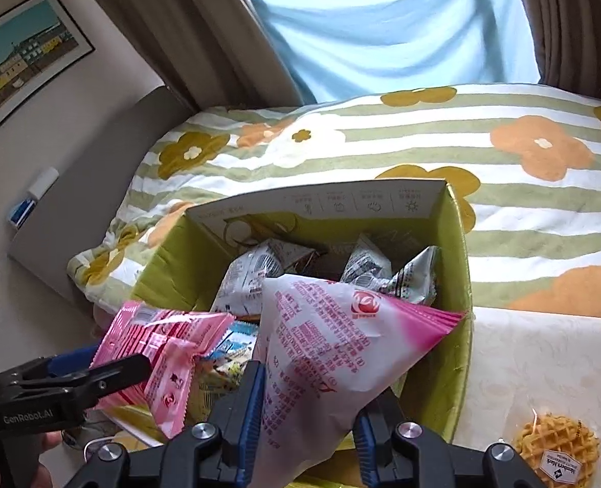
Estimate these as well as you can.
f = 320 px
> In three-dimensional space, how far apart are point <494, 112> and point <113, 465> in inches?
40.8
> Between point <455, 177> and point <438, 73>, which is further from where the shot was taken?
point <438, 73>
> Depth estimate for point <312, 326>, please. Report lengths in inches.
4.3
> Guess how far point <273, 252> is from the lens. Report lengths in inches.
13.0
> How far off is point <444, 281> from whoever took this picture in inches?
8.5
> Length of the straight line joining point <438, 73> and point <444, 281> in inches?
51.4
